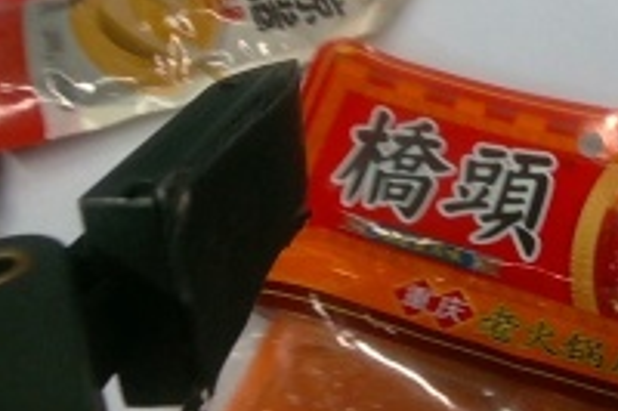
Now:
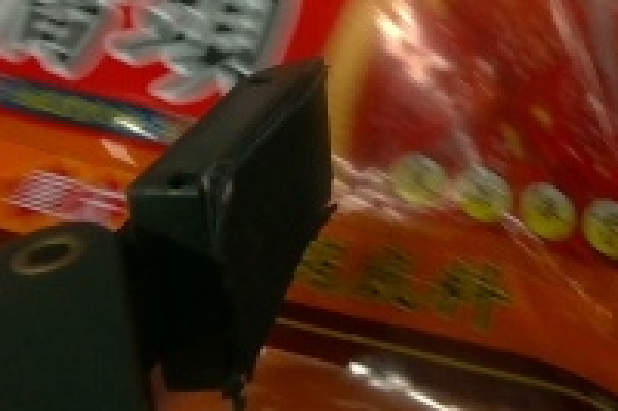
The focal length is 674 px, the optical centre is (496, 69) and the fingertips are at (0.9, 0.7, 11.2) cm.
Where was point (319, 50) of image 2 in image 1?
[572, 219]
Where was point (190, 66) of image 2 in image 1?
[487, 222]
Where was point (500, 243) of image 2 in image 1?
out of view
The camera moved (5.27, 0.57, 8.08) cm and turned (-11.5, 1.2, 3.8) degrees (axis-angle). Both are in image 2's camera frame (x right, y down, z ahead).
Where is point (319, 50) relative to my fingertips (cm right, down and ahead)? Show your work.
In image 1: (572, 219)
Lens distortion: small
Without the rotation = (572, 219) rotated by (11.5, -1.2, -3.8) degrees = (561, 77)
Parallax in x = 561 - 319 = 242 px
Pixels from centre = 561 - 496 = 65 px
Depth = (focal length · move right - pixels from centre · move ahead) / parallax = (674 · 5.27 - 65 · 8.08) / 242 = (3551.98 - 525.2) / 242 = 3026.78 / 242 = 12.5 cm
Right of the camera = (x - centre x) · depth / focal length = (319 - 496) · 12.5 / 674 = -3.3 cm
Down from the camera = (y - centre y) · depth / focal length = (50 - 69) · 12.5 / 674 = -0.4 cm
Offset = (right, down, depth) - fingertips = (-3.3, -0.4, 12.5) - (0.9, 0.7, 11.2) = (-4.2, -1.1, 1.3) cm
Between the fingers? no
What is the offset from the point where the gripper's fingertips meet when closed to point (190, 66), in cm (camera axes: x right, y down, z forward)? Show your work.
In image 1: (487, 222)
Lens distortion: small
Without the rotation = (487, 222) rotated by (11.5, -1.2, -3.8) degrees = (479, 85)
Parallax in x = 479 - 190 = 289 px
Pixels from centre = 479 - 496 = -17 px
Depth = (focal length · move right - pixels from centre · move ahead) / parallax = (674 · 5.27 - (-17) · 8.08) / 289 = (3551.98 - (-137.36)) / 289 = 3689.34 / 289 = 12.8 cm
Right of the camera = (x - centre x) · depth / focal length = (190 - 496) · 12.8 / 674 = -5.8 cm
Down from the camera = (y - centre y) · depth / focal length = (66 - 69) · 12.8 / 674 = -0.1 cm
Offset = (right, down, depth) - fingertips = (-5.8, -0.1, 12.8) - (0.9, 0.7, 11.2) = (-6.7, -0.8, 1.6) cm
Between the fingers? no
